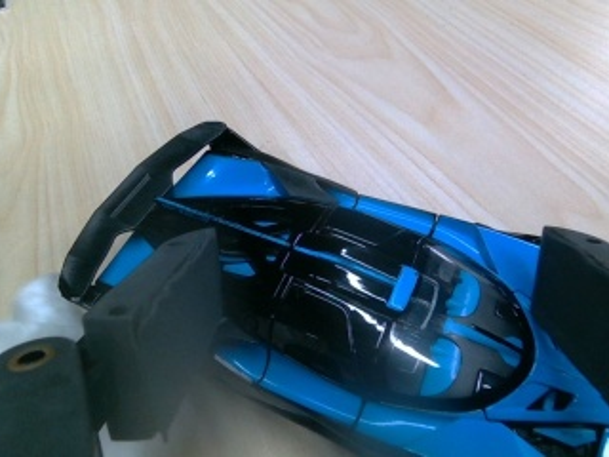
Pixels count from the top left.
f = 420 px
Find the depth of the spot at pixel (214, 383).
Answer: Approximately 12.2 cm
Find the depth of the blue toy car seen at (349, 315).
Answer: Approximately 9.3 cm
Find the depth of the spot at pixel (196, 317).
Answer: Approximately 7.7 cm
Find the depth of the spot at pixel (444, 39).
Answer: Approximately 20.5 cm
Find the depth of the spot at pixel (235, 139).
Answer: Approximately 13.7 cm
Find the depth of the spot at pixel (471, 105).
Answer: Approximately 17.4 cm
